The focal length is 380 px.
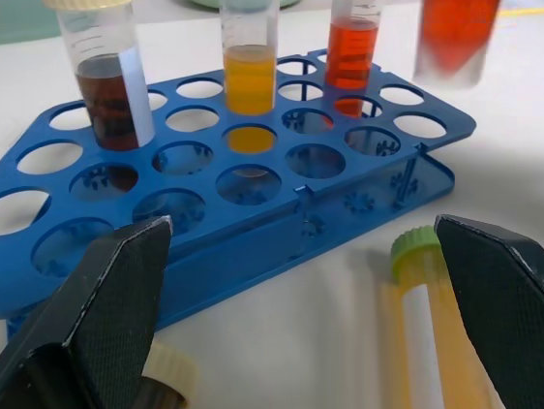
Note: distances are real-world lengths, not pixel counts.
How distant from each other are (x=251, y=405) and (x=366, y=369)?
47 mm

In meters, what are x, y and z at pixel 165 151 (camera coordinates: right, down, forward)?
(-0.055, -0.027, 0.197)

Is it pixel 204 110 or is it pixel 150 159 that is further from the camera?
pixel 204 110

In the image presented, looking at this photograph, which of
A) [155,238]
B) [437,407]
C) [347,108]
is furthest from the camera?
[347,108]

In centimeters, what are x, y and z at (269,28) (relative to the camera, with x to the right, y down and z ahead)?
(-0.1, -8.6, 18.4)

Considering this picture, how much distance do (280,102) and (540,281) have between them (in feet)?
0.588

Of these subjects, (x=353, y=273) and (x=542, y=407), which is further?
(x=353, y=273)

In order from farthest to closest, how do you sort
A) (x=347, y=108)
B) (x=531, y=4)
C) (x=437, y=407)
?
1. (x=531, y=4)
2. (x=347, y=108)
3. (x=437, y=407)

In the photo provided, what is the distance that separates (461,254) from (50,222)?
142mm

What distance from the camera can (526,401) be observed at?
0.068 meters

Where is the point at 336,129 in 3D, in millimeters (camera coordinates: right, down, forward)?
(34, -40, 203)

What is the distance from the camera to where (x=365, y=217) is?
20.8cm

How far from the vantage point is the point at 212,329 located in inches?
6.50

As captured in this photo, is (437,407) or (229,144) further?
(229,144)

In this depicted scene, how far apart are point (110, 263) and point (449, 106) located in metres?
0.214

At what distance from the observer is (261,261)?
0.179 m

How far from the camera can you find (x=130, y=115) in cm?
17.5

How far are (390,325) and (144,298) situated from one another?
12.2 centimetres

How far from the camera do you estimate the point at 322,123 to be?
217mm

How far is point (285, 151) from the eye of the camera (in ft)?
0.609

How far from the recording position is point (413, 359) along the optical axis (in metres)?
0.139

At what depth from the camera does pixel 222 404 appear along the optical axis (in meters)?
0.142
